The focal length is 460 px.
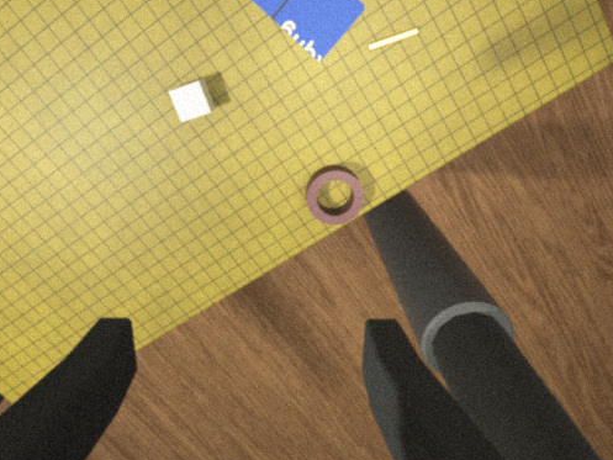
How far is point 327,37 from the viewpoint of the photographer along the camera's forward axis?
14.11 inches

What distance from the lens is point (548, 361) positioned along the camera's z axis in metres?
1.513

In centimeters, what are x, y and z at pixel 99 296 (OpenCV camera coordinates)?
(-20.2, 6.4, 44.2)

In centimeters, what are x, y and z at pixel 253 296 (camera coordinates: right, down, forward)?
(-15.9, 19.7, 137.5)

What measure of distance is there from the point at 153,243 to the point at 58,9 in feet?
0.679

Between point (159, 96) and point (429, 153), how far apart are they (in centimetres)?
23.4

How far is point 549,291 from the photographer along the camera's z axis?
1410 mm

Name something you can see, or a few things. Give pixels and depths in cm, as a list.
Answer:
- block (193,100): 34.9 cm

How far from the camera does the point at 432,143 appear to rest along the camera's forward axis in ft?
1.303

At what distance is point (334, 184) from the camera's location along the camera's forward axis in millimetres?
408

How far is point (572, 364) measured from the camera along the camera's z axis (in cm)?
152.1

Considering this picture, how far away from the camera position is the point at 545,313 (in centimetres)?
144.1

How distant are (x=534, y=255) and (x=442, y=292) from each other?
3.398ft

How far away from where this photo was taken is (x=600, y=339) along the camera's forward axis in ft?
4.878
